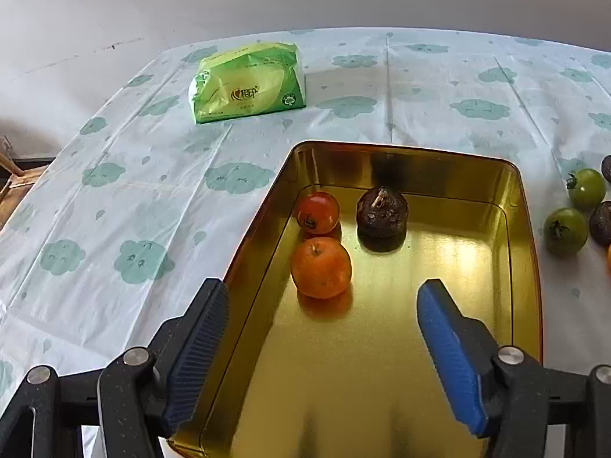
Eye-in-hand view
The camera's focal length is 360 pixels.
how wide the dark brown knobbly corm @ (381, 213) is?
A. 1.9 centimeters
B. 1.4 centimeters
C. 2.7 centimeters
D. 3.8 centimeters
D. 3.8 centimeters
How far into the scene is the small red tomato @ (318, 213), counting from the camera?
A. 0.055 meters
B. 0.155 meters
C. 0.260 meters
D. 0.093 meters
C. 0.260 meters
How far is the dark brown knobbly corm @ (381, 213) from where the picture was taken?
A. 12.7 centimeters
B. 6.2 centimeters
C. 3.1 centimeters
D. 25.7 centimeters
D. 25.7 centimeters
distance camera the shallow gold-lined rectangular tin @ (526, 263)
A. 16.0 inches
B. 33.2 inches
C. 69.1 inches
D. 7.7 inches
D. 7.7 inches
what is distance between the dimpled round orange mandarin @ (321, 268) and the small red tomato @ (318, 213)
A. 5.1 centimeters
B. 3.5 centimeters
A. 5.1 centimeters
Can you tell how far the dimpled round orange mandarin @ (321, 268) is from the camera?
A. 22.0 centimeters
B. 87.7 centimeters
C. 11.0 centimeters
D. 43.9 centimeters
A. 22.0 centimeters
